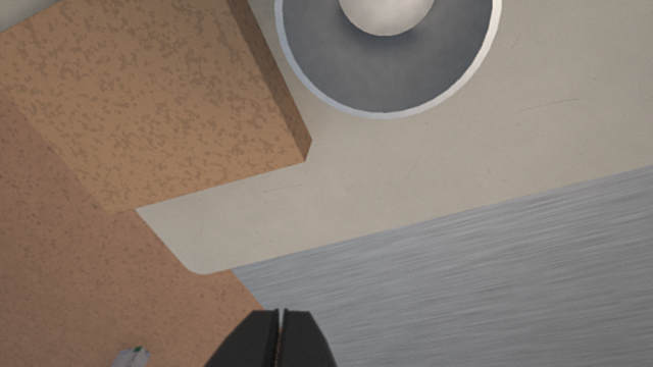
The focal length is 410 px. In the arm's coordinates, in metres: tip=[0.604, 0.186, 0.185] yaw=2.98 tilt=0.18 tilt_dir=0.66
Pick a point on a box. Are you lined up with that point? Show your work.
Box: pixel (153, 95)
Going straight down, the gripper lands at: (350, 64)
Gap right in the picture ≈ -0.113 m
Gap up in the picture ≈ -0.016 m
Picture right, in the arm's axes = (cos(yaw), sin(yaw)) = (cos(2.98), sin(2.98)) = (-0.987, 0.161)
Picture up, in the arm's axes = (-sin(yaw), cos(yaw)) = (-0.161, -0.987)
Move = gap right × picture right + gap up × picture up = -0.113 × (-0.987, 0.161) + (-0.016) × (-0.161, -0.987) = (0.114, -0.002) m
Goal = tip + move = (0.604, 0.186) + (0.114, -0.002) = (0.718, 0.184) m
Length of the move = √(0.114² + (-0.002)²) = 0.114 m
Lined up (within 0.02 m)? 0.114 ≥ 0.02, so no
